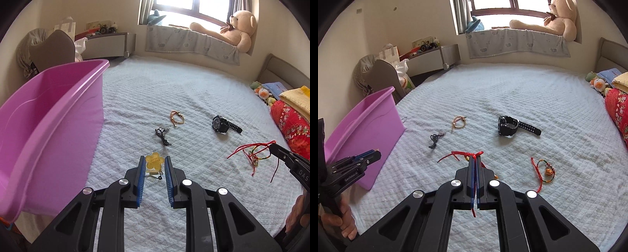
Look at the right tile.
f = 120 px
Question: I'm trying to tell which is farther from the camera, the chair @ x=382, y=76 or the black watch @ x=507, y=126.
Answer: the chair

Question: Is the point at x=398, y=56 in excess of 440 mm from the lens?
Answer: yes

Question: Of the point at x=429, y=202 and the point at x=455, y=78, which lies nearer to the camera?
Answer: the point at x=429, y=202

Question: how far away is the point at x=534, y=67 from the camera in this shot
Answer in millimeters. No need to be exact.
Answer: around 903 mm

